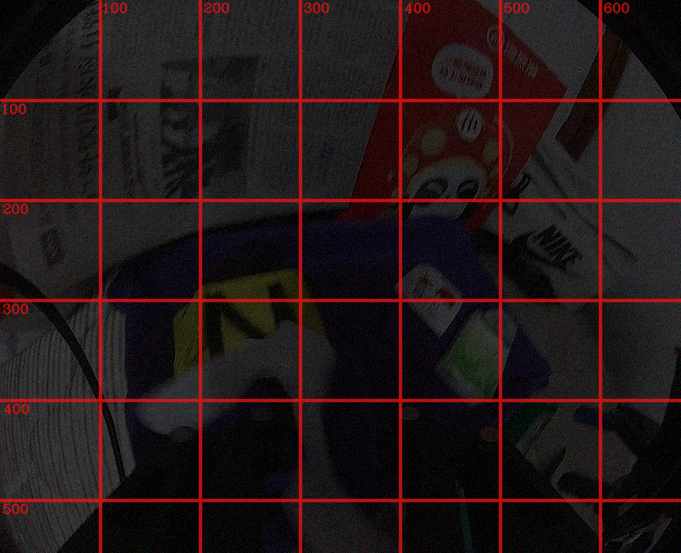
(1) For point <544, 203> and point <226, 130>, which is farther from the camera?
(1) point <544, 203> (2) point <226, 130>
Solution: 1
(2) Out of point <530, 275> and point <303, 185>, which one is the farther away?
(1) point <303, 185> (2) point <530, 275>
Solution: 2
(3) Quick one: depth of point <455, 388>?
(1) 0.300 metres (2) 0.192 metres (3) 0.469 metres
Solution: 2
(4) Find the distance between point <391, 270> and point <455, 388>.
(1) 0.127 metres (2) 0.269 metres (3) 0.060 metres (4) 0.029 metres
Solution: 1
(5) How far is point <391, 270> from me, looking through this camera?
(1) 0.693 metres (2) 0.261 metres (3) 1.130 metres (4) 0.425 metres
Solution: 2
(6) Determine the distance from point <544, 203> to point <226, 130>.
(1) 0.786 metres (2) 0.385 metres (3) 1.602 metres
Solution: 2
